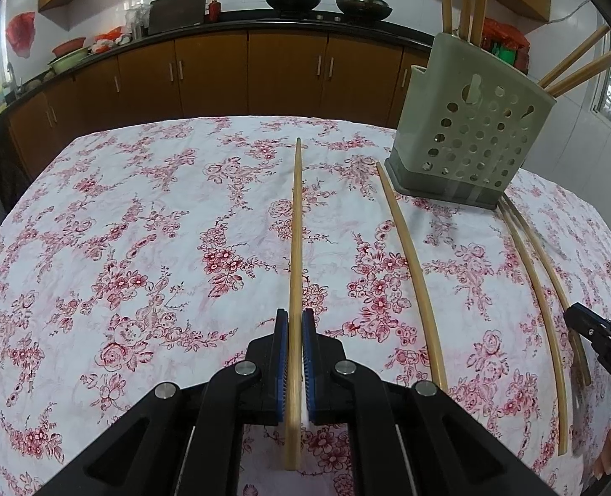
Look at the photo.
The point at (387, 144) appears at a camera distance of 28 cm.
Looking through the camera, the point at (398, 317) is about 14 cm away.
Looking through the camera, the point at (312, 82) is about 111 cm away.
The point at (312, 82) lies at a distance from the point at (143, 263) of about 129 cm.
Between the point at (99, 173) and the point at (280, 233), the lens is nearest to the point at (280, 233).
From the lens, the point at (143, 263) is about 14 cm away.
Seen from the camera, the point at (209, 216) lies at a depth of 18 cm.
